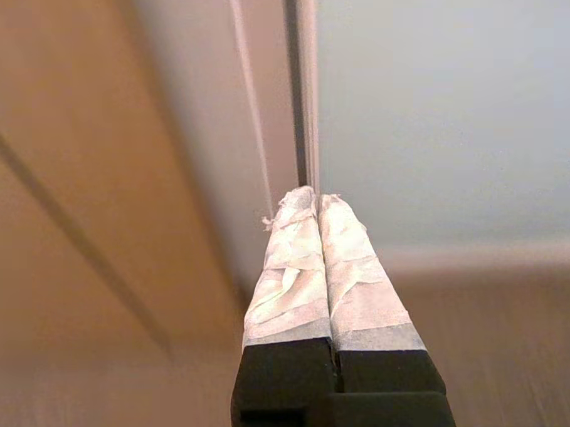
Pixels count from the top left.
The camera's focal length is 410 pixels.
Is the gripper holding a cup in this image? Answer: No, the gripper is not holding a cup.
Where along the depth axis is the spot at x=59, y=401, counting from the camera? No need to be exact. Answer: Looks like 78 cm.
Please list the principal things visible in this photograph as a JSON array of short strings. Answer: ["gripper with two tape-wrapped fingers", "orange-brown wooden surface", "pale vertical frame or trim", "pale blue-grey panel", "brown floor"]
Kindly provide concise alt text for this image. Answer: Tape-wrapped gripper fingers before a pale panel's edge
